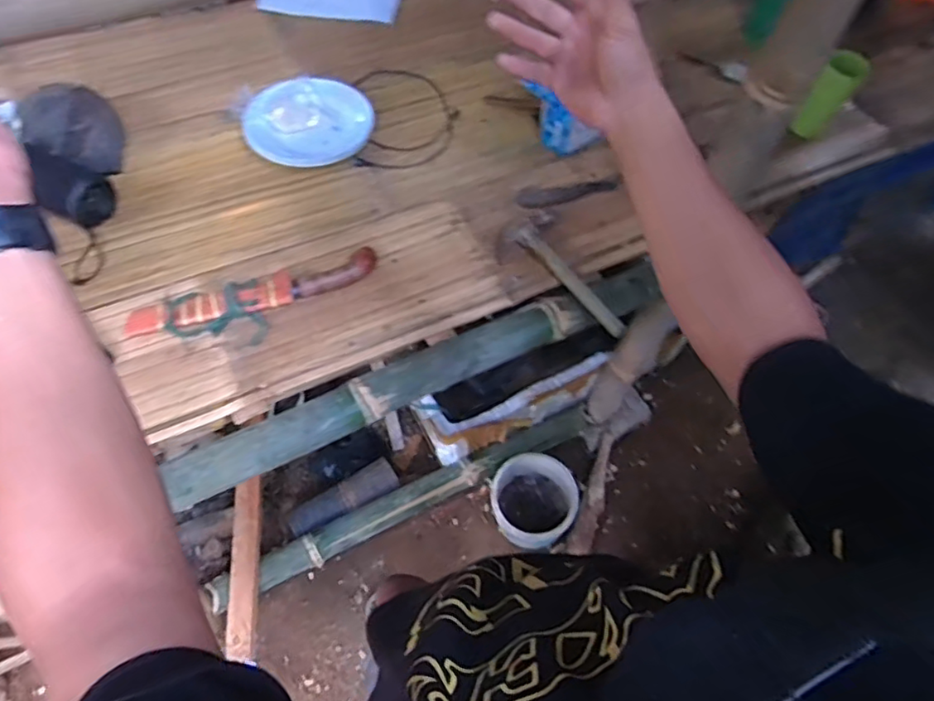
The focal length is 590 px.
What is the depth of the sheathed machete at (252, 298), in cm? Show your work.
Edge pixels: (123, 334), (375, 267)
Physical size ≈ 39.3 cm
Size in the image = √((375 - 123)² + (334 - 267)²) = 261 px
Distance from the camera = focal length · physical size / size in the image = 590 · 39.3 / 261 = 88.8 cm
